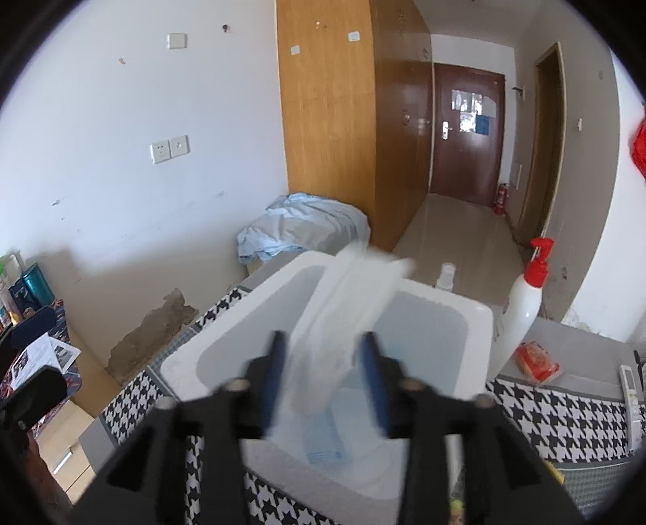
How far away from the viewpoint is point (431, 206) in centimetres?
288.4

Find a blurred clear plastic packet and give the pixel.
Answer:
(347, 307)

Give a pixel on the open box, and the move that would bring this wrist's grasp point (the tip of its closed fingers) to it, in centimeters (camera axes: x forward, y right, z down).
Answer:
(464,307), offset (3.7, 10.7, -1.2)

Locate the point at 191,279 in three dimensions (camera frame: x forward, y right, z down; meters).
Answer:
(1.092, -0.648, 0.022)

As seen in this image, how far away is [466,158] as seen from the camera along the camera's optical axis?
9.163 feet

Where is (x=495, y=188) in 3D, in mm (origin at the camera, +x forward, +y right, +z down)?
(2773, 2475, -1239)

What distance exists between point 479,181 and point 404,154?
80.94 inches

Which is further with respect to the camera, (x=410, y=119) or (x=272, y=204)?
(x=410, y=119)

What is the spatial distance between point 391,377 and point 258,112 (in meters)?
1.435

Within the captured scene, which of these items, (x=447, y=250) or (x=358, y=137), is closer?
(x=358, y=137)

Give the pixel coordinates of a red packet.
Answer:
[537, 360]

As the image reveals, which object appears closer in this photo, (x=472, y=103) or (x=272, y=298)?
(x=272, y=298)

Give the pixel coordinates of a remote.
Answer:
[630,388]

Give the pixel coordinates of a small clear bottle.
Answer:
(446,277)

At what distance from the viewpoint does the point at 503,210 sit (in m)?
2.677

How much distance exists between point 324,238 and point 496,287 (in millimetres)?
1399

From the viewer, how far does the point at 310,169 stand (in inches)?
54.98

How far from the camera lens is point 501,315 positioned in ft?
0.800

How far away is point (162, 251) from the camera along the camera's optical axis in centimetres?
91.6

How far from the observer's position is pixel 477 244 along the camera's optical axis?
207.5cm

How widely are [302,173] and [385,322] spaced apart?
141.3cm

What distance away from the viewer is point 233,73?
2.831 ft
